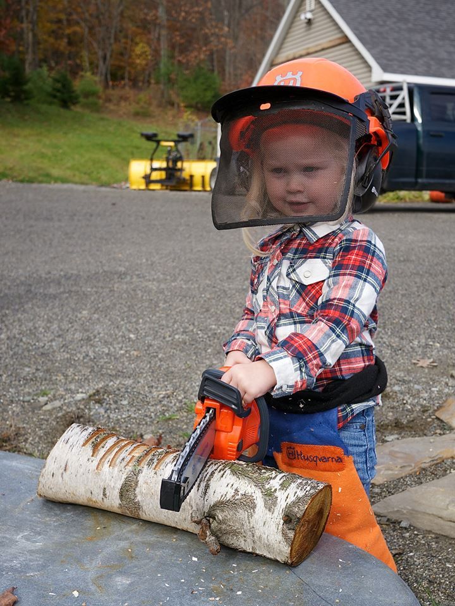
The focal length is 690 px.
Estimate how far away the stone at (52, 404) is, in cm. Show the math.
Edges: (42, 408), (62, 402)
Real span ≈ 10.9 cm
Apparent span = √((62 − 42)² + (408 − 402)²) = 21 px
Depth = focal length × real span ÷ apparent span = 690 × 10.9 ÷ 21 = 358.1 cm
